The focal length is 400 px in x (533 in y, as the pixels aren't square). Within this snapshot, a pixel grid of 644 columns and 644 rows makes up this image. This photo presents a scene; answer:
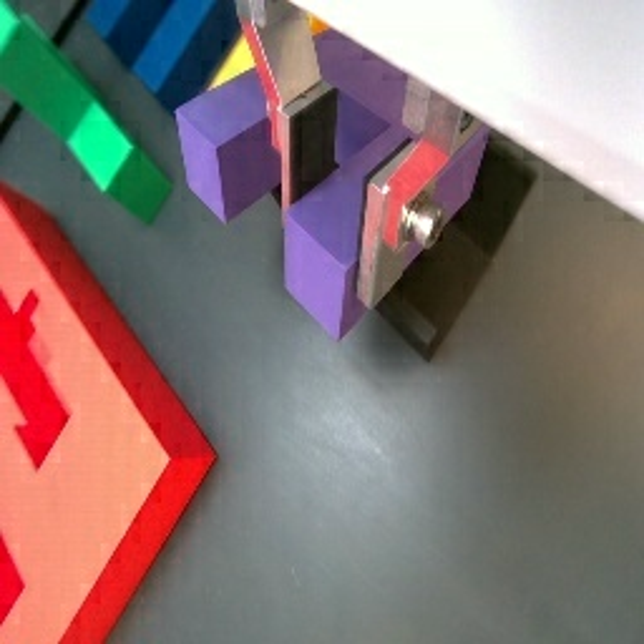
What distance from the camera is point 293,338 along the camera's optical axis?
25.6cm

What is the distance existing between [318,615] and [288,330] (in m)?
0.128

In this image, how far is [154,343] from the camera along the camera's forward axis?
0.284m

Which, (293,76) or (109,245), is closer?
(293,76)

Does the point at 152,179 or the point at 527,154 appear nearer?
the point at 527,154

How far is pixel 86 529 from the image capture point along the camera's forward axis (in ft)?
0.699

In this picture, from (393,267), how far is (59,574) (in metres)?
0.217

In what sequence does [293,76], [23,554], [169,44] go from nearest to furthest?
[293,76]
[23,554]
[169,44]

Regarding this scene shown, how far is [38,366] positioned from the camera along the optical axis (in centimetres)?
29.8

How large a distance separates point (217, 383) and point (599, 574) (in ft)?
0.746

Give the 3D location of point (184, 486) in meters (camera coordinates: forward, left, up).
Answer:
(0.238, 0.078, -0.074)

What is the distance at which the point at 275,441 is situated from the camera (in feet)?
0.814

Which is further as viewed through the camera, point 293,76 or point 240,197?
point 240,197

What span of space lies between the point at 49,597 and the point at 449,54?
266 millimetres

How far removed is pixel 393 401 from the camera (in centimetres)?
23.3

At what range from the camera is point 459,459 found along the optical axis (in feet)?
0.717

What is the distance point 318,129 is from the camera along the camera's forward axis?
0.148 meters

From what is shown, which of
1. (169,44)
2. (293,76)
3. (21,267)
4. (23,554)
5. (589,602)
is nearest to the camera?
(293,76)

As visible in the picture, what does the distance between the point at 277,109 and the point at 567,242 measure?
0.585ft

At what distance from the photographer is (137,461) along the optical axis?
21.1 centimetres

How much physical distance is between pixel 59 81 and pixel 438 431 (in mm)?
291

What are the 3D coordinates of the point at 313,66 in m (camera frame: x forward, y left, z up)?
(0.140, 0.000, 0.069)

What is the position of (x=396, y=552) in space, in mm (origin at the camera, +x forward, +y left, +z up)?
(220, -46, -96)
